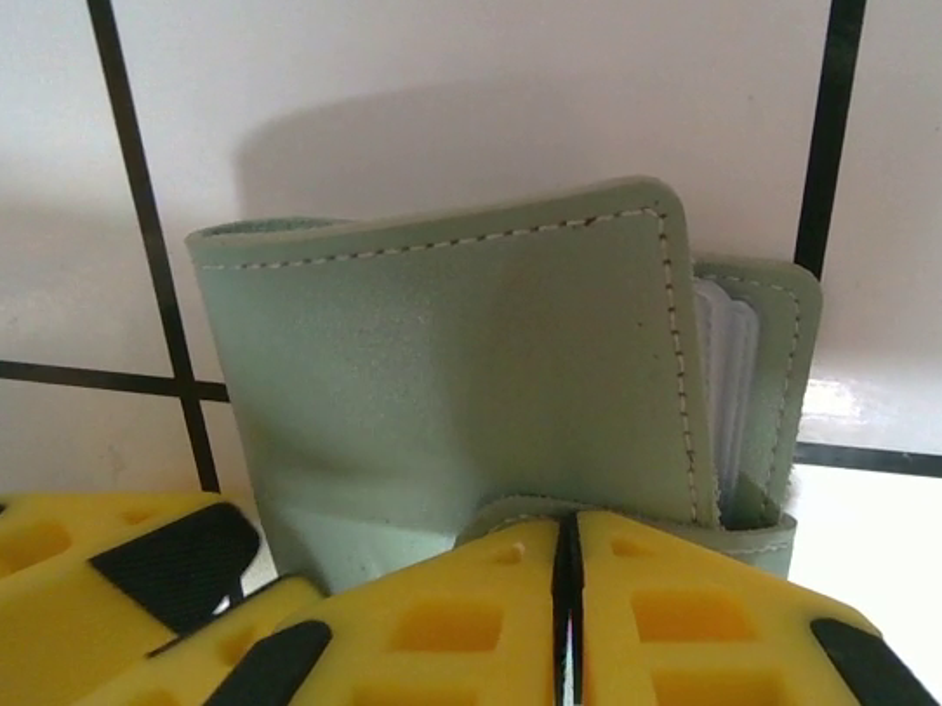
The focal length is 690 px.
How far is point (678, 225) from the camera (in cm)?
7.8
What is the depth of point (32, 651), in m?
0.10
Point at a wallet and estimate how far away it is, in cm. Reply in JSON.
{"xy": [445, 376], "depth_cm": 8.8}
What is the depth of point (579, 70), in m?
0.09
